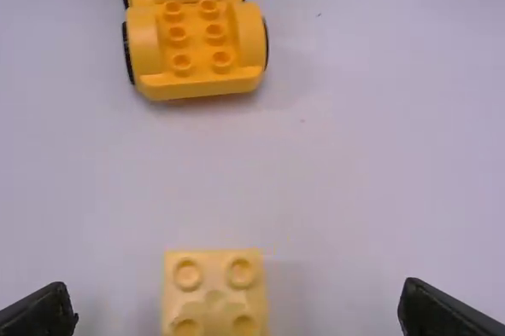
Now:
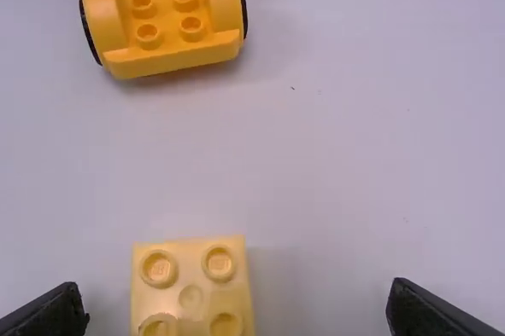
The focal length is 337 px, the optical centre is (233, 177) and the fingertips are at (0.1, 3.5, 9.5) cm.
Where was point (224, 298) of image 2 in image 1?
[244, 302]
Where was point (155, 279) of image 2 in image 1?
[184, 283]
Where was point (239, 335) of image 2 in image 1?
out of view
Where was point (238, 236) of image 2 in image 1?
[258, 249]
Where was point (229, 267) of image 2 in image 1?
[248, 276]
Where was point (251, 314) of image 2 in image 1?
[268, 317]
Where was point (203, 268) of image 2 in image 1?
[226, 276]
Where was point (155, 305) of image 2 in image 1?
[184, 306]
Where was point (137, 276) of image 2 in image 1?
[169, 279]
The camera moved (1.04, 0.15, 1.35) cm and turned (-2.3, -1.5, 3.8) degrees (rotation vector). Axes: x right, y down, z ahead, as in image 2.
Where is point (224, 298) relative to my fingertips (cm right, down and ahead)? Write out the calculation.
In image 1: (244, 302)
Lens distortion: small
With the camera's turn undone = (244, 302) rotated by (2.3, 1.5, -3.8) degrees = (260, 286)
Shift in x = 260 - 224 = 36 px
Pixels from centre = 260 - 233 = 27 px
Depth = (focal length * move right - pixels from centre * move ahead) / shift = (337 * 1.04 - 27 * 1.35) / 36 = (350.48 - 36.45) / 36 = 314.03 / 36 = 8.7 cm
Right of the camera = (x - centre x) * depth / focal length = (224 - 233) * 8.7 / 337 = -0.2 cm
Down from the camera = (y - centre y) * depth / focal length = (298 - 177) * 8.7 / 337 = 3.1 cm
From the fingertips = (right, down, depth) - fingertips = (-0.2, 3.1, 8.7) - (0.1, 3.5, 9.5) = (-0.3, -0.4, -0.8) cm
Between the fingers? yes
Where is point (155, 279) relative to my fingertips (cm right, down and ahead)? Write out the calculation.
In image 1: (184, 283)
Lens distortion: small
With the camera's turn undone = (184, 283) rotated by (2.3, 1.5, -3.8) degrees = (200, 271)
Shift in x = 200 - 155 = 45 px
Pixels from centre = 200 - 233 = -33 px
Depth = (focal length * move right - pixels from centre * move ahead) / shift = (337 * 1.04 - (-33) * 1.35) / 45 = (350.48 - (-44.55)) / 45 = 395.03 / 45 = 8.8 cm
Right of the camera = (x - centre x) * depth / focal length = (155 - 233) * 8.8 / 337 = -2.0 cm
Down from the camera = (y - centre y) * depth / focal length = (279 - 177) * 8.8 / 337 = 2.7 cm
From the fingertips = (right, down, depth) - fingertips = (-2.0, 2.7, 8.8) - (0.1, 3.5, 9.5) = (-2.1, -0.8, -0.7) cm
Between the fingers? maybe
